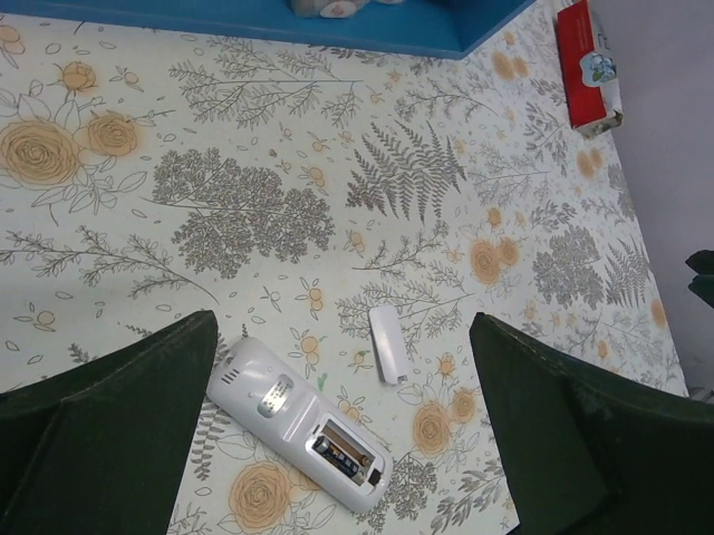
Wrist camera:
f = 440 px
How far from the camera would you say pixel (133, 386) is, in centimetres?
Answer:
It's roughly 9cm from the lens.
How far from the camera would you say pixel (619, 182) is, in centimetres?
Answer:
It's roughly 64cm from the lens.
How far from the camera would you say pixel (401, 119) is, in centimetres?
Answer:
It's roughly 41cm from the lens.
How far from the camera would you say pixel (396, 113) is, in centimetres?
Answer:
It's roughly 41cm from the lens.
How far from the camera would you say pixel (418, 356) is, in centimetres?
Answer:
It's roughly 36cm from the lens.
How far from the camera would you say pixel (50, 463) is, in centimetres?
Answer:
It's roughly 7cm from the lens.
